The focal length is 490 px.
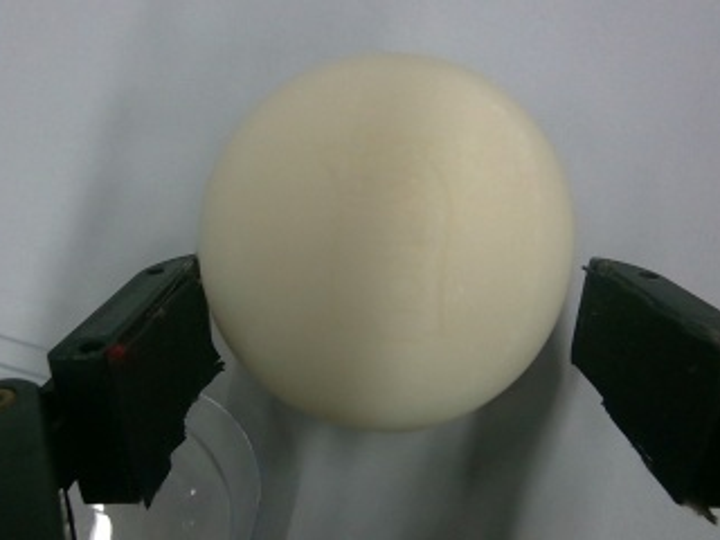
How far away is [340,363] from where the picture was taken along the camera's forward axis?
79 millimetres

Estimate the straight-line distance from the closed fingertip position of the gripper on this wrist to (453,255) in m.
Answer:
0.036

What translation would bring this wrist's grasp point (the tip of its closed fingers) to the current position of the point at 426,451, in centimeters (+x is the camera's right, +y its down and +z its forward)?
(0.8, 3.6, 0.3)

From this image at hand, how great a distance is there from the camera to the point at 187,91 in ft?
0.407

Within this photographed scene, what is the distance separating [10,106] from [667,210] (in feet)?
0.554

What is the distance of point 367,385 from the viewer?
0.257 ft

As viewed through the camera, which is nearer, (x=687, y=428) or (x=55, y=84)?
(x=687, y=428)

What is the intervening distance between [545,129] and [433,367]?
0.072 meters

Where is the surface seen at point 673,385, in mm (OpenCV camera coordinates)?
(45, 17, 70)

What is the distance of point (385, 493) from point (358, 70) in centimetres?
9.3

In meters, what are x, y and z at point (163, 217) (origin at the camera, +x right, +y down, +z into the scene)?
(-0.050, -0.013, 0.122)

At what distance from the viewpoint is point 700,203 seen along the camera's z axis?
115 millimetres

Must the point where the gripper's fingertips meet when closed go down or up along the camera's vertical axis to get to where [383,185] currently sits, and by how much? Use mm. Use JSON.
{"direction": "up", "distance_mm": 20}

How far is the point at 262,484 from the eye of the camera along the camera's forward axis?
0.384 feet

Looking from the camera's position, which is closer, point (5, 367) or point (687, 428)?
point (687, 428)

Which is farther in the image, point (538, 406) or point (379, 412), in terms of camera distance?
point (538, 406)

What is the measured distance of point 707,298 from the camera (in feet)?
0.373

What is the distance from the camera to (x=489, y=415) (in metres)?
0.115

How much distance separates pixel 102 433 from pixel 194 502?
0.064m

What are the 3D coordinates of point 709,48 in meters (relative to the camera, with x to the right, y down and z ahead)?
(0.083, -0.053, 0.117)

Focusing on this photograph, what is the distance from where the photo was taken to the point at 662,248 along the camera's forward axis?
0.377 ft

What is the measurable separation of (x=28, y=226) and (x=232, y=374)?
0.067 metres

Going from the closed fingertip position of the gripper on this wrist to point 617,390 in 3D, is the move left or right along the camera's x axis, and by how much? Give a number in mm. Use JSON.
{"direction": "right", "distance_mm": 36}

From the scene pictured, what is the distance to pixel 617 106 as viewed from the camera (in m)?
0.118
